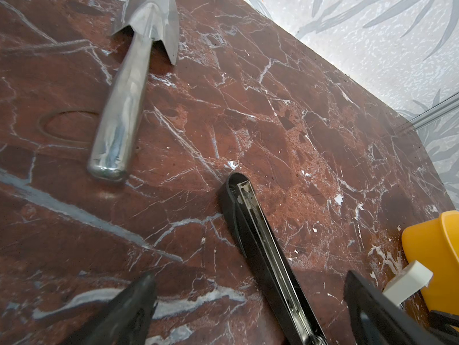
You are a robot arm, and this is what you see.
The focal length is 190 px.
fingertip plane to the marble at 253,108: 21.3 centimeters.
the metal trowel at 150,16 distance from fingertips: 24.6 centimeters.
fingers-to-marble at 253,108 vertical offset, gripper frame: 4.1 centimeters up.
the marble at 253,108 offset left or right of the gripper: 0.9 centimeters right.
